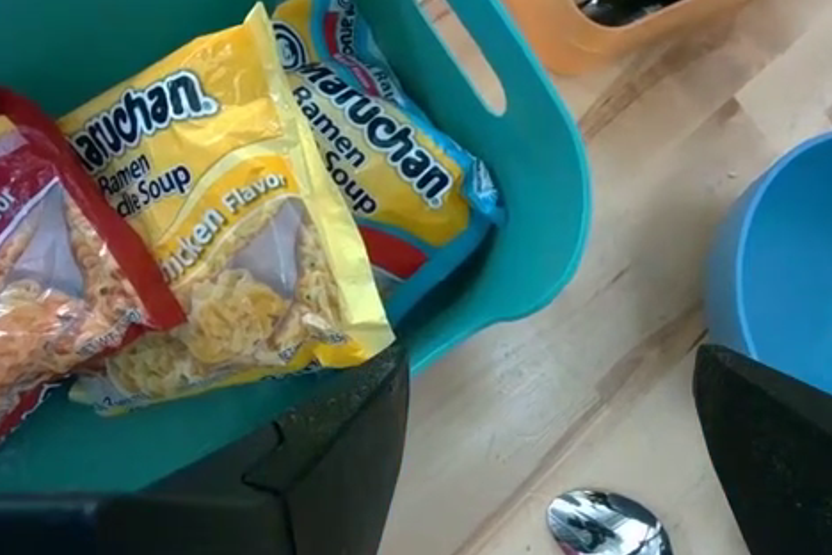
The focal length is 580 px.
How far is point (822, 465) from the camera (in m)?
0.070
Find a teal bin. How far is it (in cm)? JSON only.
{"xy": [59, 15], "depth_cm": 19.3}
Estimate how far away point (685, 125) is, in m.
0.323
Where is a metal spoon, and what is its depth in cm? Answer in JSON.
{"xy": [612, 538], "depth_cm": 28.4}
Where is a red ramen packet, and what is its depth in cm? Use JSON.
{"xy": [47, 290], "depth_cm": 18.9}
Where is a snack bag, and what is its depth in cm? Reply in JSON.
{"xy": [194, 144], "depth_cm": 18.6}
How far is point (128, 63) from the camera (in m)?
0.223
